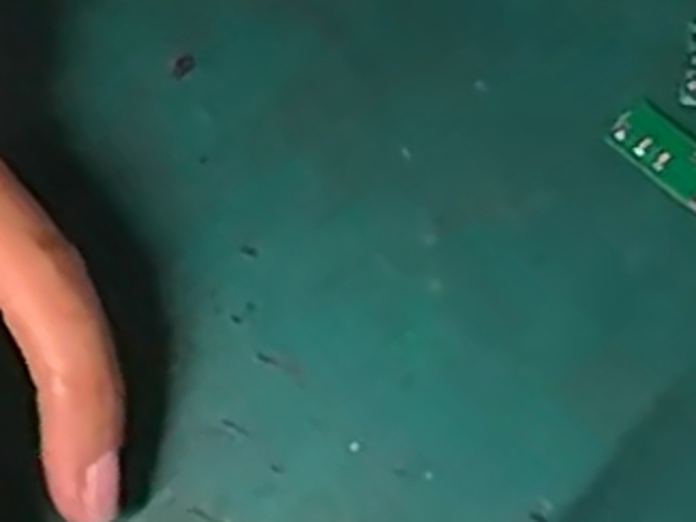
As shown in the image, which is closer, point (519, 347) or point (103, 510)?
point (103, 510)

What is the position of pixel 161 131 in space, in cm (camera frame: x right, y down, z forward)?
(-3.7, -2.6, 26.5)

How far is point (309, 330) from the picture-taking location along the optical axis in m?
0.254

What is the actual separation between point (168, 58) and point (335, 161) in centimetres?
4.0

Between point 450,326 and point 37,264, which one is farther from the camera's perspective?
point 450,326

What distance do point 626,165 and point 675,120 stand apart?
1.4cm

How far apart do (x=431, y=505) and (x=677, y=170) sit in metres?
0.081

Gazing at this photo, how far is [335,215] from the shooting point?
26.0cm

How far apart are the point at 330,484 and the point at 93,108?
3.49 inches

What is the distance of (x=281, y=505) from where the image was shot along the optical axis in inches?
9.53

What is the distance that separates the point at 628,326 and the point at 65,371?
0.343ft

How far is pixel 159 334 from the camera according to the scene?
25.4 cm

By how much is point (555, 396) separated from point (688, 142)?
5.7 centimetres

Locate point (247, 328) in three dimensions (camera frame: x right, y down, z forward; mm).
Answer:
(-19, 13, 254)

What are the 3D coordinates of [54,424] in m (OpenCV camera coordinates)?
(-0.049, 0.027, 0.223)

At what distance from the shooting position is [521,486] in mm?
243

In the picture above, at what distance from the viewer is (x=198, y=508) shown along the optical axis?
243 mm

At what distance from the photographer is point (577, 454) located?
245 millimetres

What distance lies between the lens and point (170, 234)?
25.9 centimetres

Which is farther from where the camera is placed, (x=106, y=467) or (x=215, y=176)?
(x=215, y=176)

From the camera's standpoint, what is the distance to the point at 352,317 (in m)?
0.254
